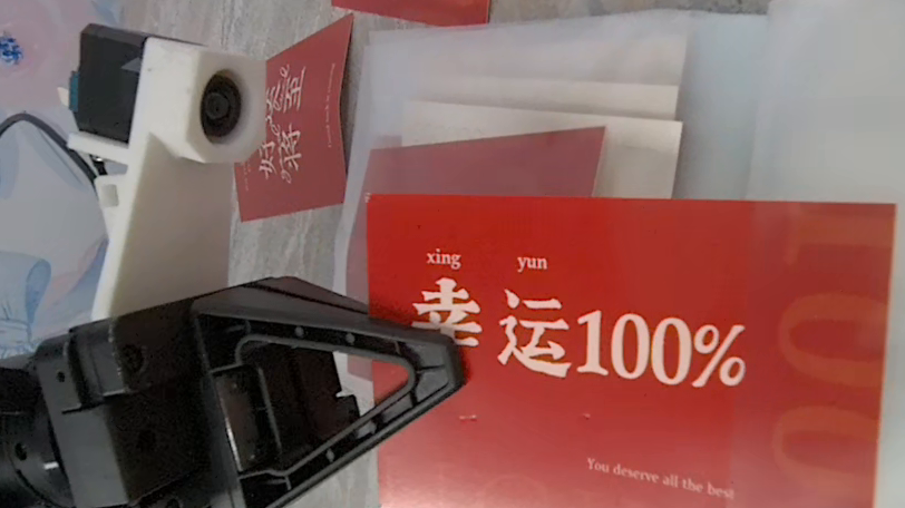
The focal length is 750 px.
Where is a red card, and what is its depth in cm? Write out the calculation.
Pixel: (659, 428)
Edge pixels: (437, 410), (877, 421)
Size in the image = √((877 − 437)² + (421 − 410)²) = 440 px
Actual size ≈ 12.3 cm
Depth = focal length × actual size ÷ size in the image = 750 × 12.3 ÷ 440 = 21.0 cm
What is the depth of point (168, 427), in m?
0.22
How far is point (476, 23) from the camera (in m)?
0.32
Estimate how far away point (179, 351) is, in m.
0.22
